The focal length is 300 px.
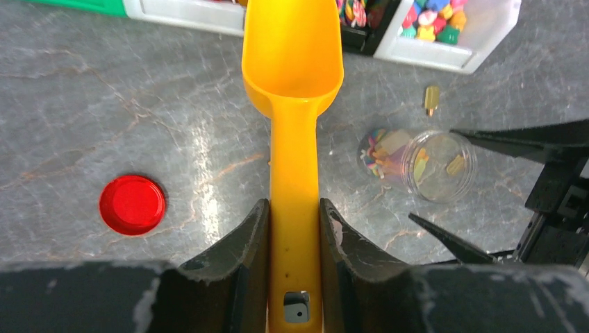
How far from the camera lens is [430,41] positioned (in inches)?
12.21

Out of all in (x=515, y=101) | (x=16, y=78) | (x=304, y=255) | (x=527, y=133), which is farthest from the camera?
(x=515, y=101)

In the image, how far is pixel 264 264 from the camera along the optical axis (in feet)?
0.35

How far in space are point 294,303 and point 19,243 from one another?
347 millimetres

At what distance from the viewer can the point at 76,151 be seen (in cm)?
30.6

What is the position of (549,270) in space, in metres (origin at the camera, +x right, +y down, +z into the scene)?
(0.028, 0.012, 0.034)

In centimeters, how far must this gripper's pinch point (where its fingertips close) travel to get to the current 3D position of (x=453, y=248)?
15.3

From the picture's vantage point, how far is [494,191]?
0.40m

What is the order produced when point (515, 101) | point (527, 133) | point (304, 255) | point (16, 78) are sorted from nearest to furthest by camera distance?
point (304, 255) → point (527, 133) → point (16, 78) → point (515, 101)

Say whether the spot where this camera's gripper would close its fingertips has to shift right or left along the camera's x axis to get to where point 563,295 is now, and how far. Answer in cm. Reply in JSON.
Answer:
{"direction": "right", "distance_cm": 3.0}

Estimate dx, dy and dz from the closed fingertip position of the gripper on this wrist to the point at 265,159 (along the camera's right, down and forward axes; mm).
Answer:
(-36, -27, 192)

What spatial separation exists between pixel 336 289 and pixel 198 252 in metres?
0.30

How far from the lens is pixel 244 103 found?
12.93 inches

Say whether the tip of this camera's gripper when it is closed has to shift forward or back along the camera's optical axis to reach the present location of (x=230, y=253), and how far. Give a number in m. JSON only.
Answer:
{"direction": "back", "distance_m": 0.066}

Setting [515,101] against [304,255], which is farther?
[515,101]

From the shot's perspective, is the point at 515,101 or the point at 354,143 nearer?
the point at 354,143

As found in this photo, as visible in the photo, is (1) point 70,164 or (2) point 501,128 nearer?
(1) point 70,164

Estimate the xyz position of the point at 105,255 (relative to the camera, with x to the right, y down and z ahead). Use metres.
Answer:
(-0.212, 0.097, 0.325)

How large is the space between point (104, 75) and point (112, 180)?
0.353 feet

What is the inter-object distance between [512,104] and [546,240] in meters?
0.24

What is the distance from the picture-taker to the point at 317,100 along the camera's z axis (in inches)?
6.23

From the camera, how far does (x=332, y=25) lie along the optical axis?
0.628 ft

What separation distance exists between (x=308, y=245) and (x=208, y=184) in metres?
0.23

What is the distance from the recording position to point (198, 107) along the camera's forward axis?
1.052ft

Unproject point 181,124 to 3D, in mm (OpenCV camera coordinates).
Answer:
(-126, -46, 320)

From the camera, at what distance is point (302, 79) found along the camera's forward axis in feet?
0.59

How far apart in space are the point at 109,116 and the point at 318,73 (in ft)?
0.80
